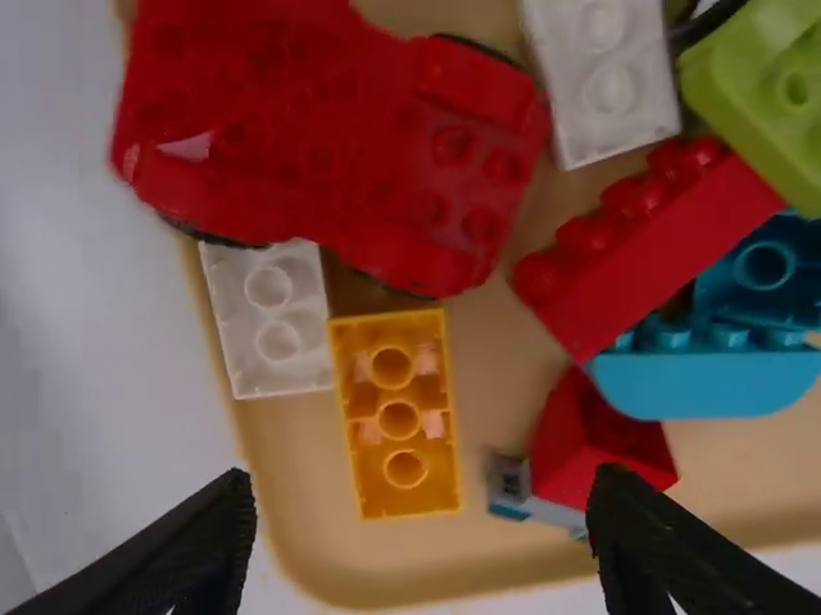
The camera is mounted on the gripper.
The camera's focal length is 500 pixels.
**Sweeping your eyes across from the left edge, would the small white brick near (599, 50) be seen before or after the midpoint?
A. before B. after**
B

**Which edge of the block near (665, 223), left or right as the camera sees it, should a person grab to hold it at the end nearest the gripper?
A. right B. left**
B

**When the gripper slides sideways to push the small white brick near (599, 50), which side of the gripper trails, right or left, from the camera's view?
A. left B. right**
A

**If you swept your gaze across the photo from one side edge to the other, which edge, left or right, should you start from to reach the block near (665, 223) as early as possible?
A. right B. left**
A

